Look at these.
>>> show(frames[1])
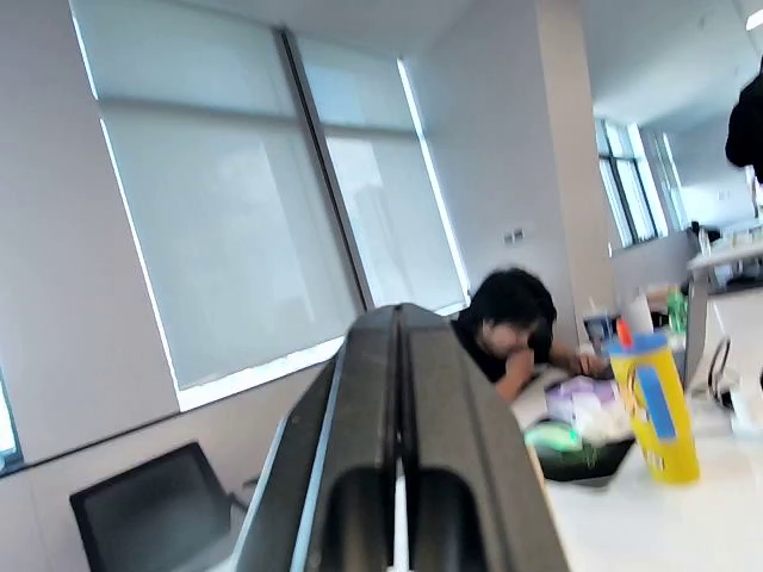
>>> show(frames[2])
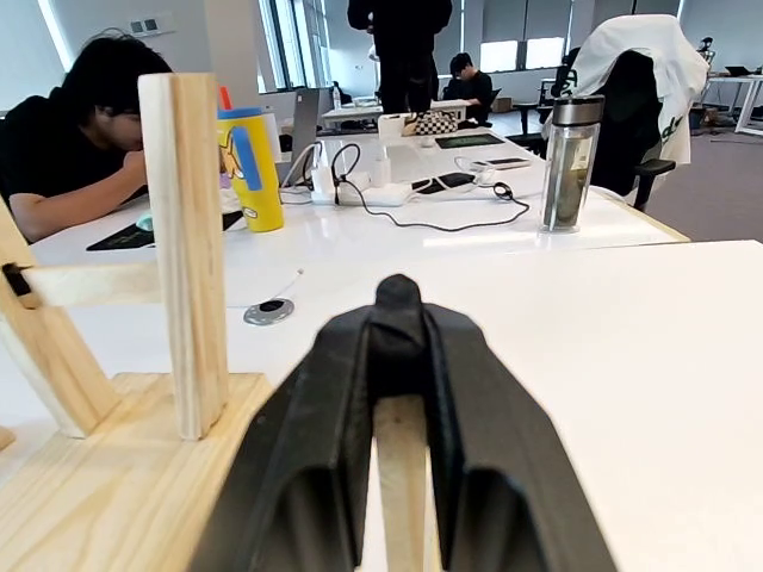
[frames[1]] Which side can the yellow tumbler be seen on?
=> Right.
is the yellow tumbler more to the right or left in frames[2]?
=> Left.
